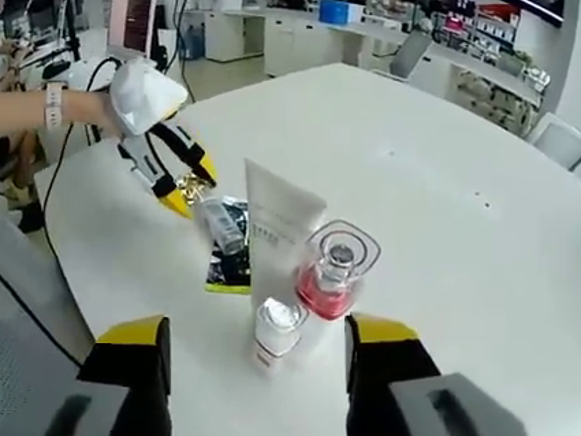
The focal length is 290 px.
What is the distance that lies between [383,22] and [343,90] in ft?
13.777

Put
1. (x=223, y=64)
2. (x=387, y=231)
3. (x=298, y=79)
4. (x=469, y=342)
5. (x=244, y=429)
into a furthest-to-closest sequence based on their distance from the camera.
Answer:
(x=223, y=64)
(x=298, y=79)
(x=387, y=231)
(x=469, y=342)
(x=244, y=429)

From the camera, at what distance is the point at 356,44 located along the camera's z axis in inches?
102.29

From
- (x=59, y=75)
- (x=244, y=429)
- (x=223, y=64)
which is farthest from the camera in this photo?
(x=223, y=64)

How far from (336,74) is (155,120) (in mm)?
876

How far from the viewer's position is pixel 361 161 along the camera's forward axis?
0.530 metres

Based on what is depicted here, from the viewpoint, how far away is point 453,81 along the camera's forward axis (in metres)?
1.932

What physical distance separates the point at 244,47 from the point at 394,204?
3.792m

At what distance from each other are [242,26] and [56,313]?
12.945ft

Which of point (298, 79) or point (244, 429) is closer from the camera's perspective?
point (244, 429)

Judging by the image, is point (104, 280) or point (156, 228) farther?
point (156, 228)

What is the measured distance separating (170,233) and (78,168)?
285 millimetres

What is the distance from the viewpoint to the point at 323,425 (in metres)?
0.217

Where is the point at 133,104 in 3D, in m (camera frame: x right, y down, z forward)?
(-0.154, -0.111, 0.238)

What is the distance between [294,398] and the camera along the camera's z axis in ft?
0.774

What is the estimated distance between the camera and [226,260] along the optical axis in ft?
1.128

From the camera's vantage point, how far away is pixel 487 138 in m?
0.699

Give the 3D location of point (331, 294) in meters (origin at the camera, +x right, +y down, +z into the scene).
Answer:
(0.026, 0.047, 0.173)

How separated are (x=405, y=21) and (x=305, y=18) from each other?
3120 millimetres

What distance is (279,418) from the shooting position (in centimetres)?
22.0

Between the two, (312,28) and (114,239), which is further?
(312,28)

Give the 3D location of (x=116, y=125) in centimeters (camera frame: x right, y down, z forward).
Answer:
(-19.4, -10.2, 26.9)

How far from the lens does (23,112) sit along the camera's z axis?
0.208 metres
